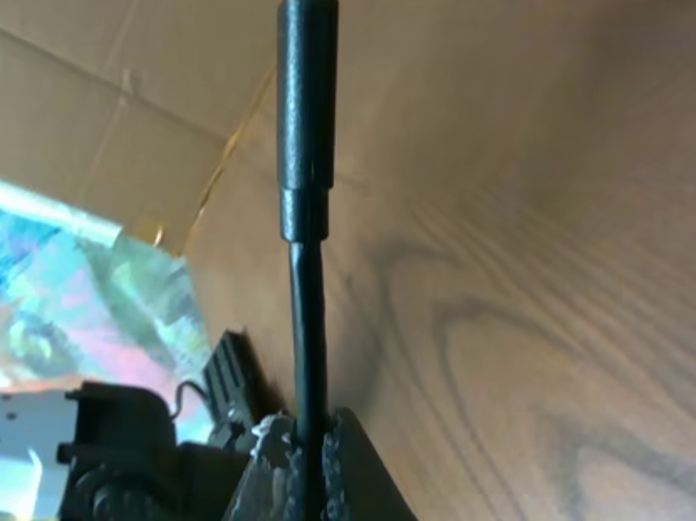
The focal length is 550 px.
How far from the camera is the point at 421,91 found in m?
0.459

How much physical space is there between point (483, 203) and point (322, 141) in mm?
282

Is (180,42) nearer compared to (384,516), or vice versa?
(384,516)

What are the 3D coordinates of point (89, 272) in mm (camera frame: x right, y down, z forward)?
(-432, 20, 873)

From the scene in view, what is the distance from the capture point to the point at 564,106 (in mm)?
329

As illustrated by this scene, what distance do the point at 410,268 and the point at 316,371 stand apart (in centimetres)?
30.4

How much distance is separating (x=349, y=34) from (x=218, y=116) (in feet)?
0.895

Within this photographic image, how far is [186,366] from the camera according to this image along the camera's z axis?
3.288 ft

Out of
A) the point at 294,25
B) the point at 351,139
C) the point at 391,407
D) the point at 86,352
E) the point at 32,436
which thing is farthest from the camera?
the point at 86,352

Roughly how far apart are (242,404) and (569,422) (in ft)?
0.932

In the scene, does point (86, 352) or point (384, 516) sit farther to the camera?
point (86, 352)

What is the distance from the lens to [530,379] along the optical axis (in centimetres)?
28.4

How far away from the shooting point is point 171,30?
28.77 inches

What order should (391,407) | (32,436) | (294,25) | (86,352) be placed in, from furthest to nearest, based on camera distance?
(86,352), (391,407), (32,436), (294,25)

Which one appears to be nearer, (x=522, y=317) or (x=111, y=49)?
(x=522, y=317)

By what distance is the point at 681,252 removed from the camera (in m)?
0.248

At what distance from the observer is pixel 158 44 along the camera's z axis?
0.733 metres

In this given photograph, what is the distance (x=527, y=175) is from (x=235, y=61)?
0.575 m

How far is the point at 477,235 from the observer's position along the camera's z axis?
35.0 cm

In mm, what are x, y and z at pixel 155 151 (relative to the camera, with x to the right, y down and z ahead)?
(-293, -166, 803)

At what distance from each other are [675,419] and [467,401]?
0.349ft

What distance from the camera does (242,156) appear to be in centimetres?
78.9

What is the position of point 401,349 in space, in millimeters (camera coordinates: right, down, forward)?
(35, 59, 368)
